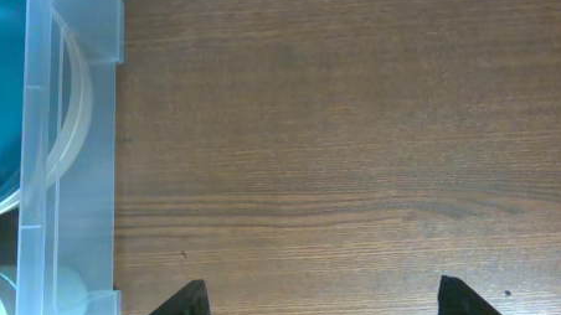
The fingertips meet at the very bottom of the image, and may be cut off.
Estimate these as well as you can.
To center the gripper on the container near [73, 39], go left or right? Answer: Left
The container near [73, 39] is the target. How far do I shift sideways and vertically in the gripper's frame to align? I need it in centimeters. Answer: 17.1 cm to the left, then 2.9 cm up
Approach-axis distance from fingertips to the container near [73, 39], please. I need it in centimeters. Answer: 21.7 cm
